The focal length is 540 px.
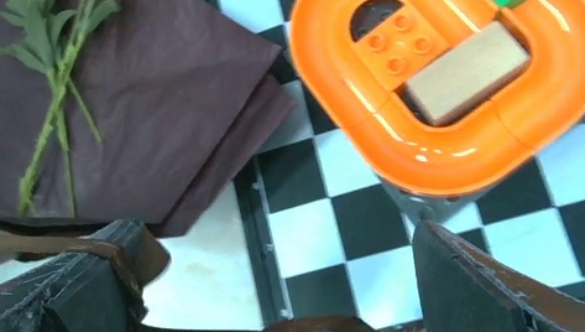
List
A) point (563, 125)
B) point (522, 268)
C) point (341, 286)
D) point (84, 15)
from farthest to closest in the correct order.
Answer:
point (84, 15) → point (341, 286) → point (522, 268) → point (563, 125)

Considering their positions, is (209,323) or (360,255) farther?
(209,323)

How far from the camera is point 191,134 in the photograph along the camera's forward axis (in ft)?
1.031

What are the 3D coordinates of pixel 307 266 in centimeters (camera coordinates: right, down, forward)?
(0.8, 5.4, 28.7)

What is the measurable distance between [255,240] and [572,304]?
21.9 centimetres

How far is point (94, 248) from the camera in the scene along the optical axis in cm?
11.6

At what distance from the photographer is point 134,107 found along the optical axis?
1.126ft

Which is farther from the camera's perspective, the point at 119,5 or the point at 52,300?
the point at 119,5

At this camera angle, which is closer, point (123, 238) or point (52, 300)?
point (52, 300)

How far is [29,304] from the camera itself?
0.283 feet

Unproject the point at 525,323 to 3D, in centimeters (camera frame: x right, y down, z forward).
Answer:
(3.5, 2.4, 8.1)

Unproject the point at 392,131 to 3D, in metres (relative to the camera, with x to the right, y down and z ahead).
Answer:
(0.048, -0.017, 0.259)

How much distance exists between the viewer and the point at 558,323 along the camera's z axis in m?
0.077

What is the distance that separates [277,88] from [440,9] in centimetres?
9.3

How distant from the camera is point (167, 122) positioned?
32.5 centimetres

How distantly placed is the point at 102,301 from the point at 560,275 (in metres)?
0.220

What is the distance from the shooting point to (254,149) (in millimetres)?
292

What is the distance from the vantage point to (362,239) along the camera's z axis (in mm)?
281

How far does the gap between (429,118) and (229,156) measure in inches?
4.52

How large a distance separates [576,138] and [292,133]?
5.74 inches

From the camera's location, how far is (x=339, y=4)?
10.98 inches

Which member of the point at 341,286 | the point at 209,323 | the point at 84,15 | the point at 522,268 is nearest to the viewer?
the point at 522,268

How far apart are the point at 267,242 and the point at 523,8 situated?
17.7cm
